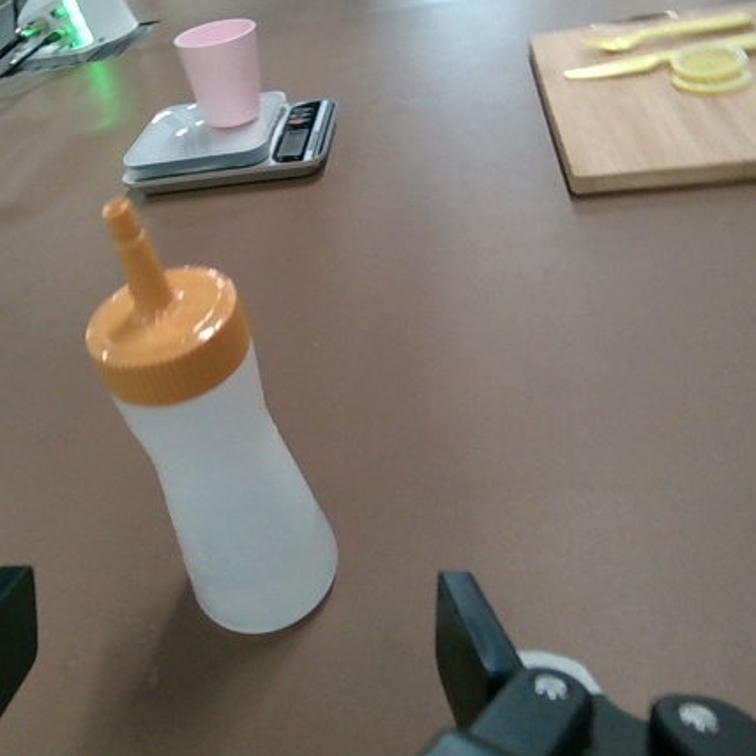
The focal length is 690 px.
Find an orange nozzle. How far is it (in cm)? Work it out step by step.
Position in the image: (133, 255)
Edges: (117, 197), (156, 309)
Size in pixels = √((156 - 117)² + (309 - 197)²) = 119 px
Physical size ≈ 3.7 cm
Depth = focal length × physical size / size in pixels = 690 × 3.7 / 119 = 21.5 cm
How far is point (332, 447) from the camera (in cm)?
37.7
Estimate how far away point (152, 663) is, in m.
0.302
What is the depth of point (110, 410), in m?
0.440
